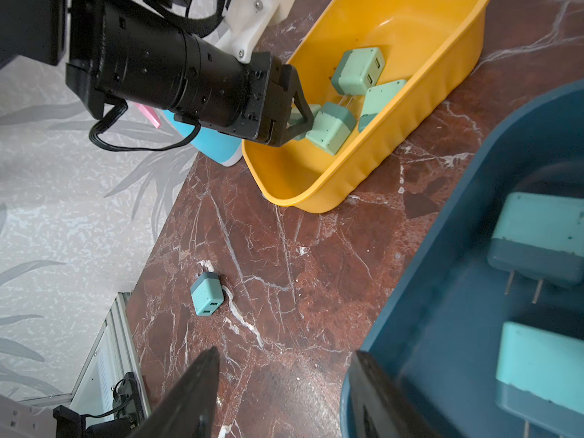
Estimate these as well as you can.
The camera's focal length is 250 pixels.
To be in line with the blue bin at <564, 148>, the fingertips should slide 177 millimetres right.
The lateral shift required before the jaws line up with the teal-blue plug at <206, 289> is 107 millimetres left.
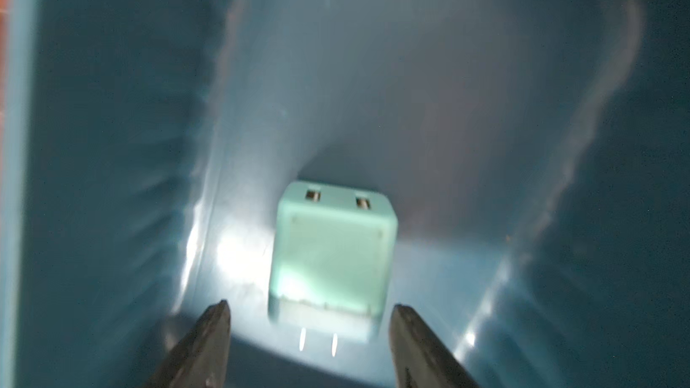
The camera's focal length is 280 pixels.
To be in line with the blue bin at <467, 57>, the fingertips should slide 56 millimetres right.
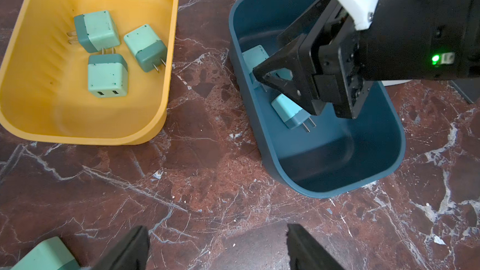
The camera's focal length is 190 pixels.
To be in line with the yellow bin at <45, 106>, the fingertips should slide 206 millimetres left.
